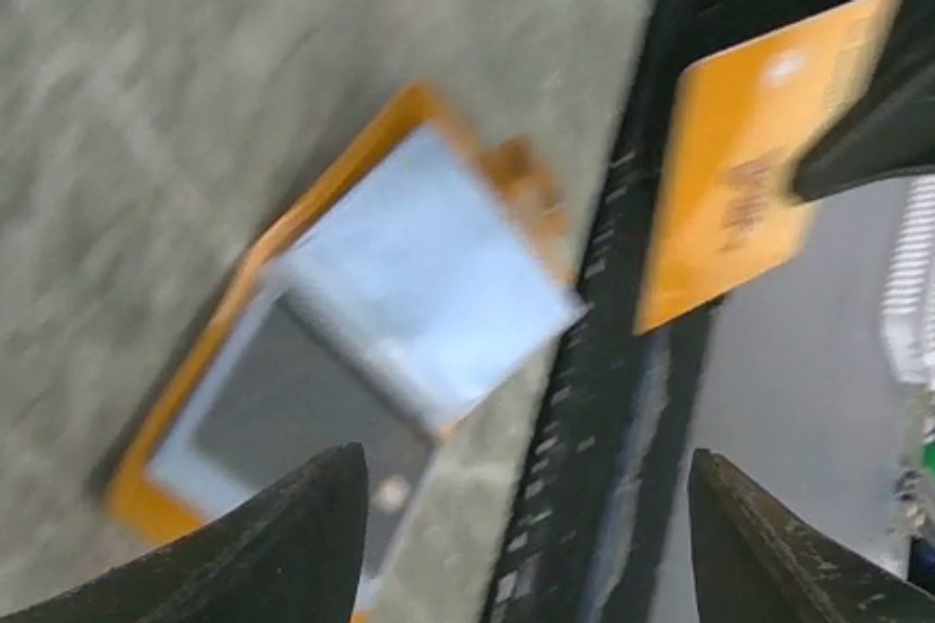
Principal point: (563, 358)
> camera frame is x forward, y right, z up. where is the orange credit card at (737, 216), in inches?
(9.0, 1.7, 1.4)
